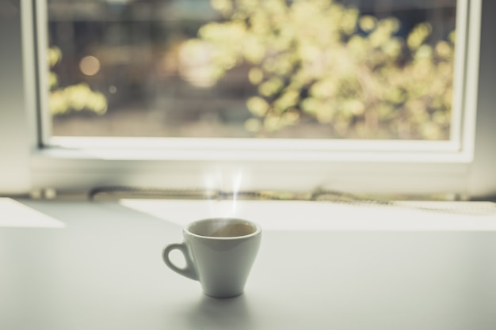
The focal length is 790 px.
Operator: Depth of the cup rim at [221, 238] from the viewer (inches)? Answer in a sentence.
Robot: The cup rim at [221, 238] appears at a camera distance of 24.9 in.
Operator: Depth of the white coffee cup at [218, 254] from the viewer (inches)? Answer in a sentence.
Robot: The white coffee cup at [218, 254] appears at a camera distance of 25.1 in.
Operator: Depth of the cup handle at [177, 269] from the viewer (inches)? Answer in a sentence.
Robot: The cup handle at [177, 269] appears at a camera distance of 26.1 in.
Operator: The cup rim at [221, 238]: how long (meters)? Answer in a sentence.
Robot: In real life, the cup rim at [221, 238] is about 0.065 m long.
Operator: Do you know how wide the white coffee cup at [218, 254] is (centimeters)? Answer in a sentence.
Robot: A gripper closing on the white coffee cup at [218, 254] needs an opening of about 7.8 cm.
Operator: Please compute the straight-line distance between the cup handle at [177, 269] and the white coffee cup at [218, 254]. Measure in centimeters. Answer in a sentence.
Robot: The distance separating the cup handle at [177, 269] and the white coffee cup at [218, 254] is roughly 4.7 cm.
